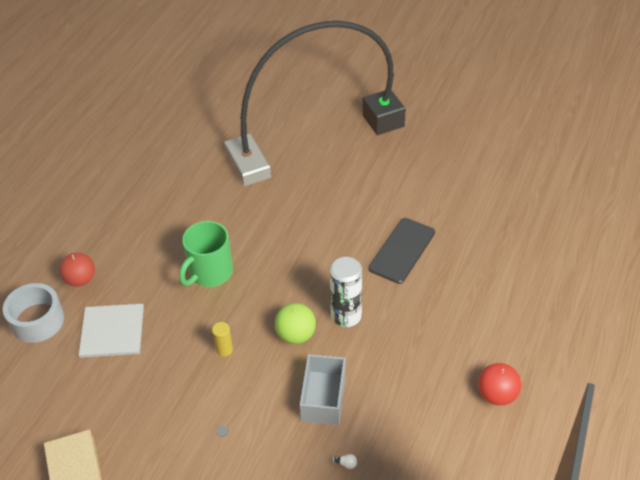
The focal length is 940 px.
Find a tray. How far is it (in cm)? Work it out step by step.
Location: (323, 389)
Opposite edges: (318, 422), (327, 356)
Size in pixels = √((327 − 318)² + (422 − 356)²) = 67 px
Actual size ≈ 11.0 cm
Distance from the camera = focal length × actual size / size in pixels = 940 × 11.0 / 67 = 154.3 cm
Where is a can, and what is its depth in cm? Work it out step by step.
Location: (345, 291)
Opposite edges: (330, 292), (361, 292)
Size in pixels = 361 − 330 = 31 px
Actual size ≈ 5.2 cm
Distance from the camera = focal length × actual size / size in pixels = 940 × 5.2 / 31 = 157.7 cm
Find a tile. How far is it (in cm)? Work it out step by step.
Location: (111, 330)
Opposite edges: (82, 332), (141, 328)
Size in pixels = √((141 − 82)² + (332 − 328)²) = 59 px
Actual size ≈ 10.4 cm
Distance from the camera = focal length × actual size / size in pixels = 940 × 10.4 / 59 = 165.7 cm
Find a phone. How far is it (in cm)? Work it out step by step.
Location: (401, 250)
Opposite edges: (386, 240), (417, 260)
Size in pixels = √((417 − 386)² + (260 − 240)²) = 37 px
Actual size ≈ 7.2 cm
Distance from the camera = focal length × actual size / size in pixels = 940 × 7.2 / 37 = 182.9 cm
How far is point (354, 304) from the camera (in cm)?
158.5
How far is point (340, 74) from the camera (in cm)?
208.8
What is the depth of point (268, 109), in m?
2.016
